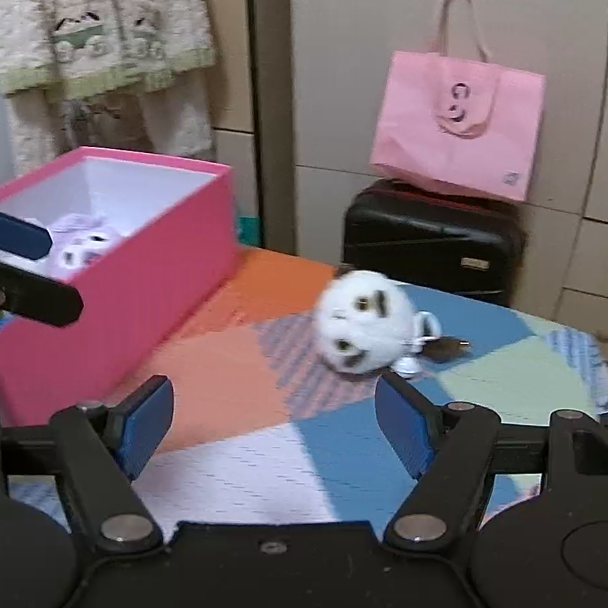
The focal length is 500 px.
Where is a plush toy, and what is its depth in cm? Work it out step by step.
Pixel: (366, 323)
Edge pixels: (349, 373), (410, 301)
Size in pixels = sqrt((410 - 349)**2 + (373 - 301)**2) = 94 px
Physical size ~ 7.1 cm
Depth = focal length * physical size / size in pixels = 500 * 7.1 / 94 = 37.8 cm
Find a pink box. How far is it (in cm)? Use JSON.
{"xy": [86, 353], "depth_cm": 32.7}
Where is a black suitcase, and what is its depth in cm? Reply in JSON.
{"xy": [463, 245], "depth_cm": 88.2}
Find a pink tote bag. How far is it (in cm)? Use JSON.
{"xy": [459, 125], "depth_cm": 88.2}
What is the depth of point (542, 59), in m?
0.837
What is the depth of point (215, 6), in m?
1.206
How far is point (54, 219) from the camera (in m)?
0.518
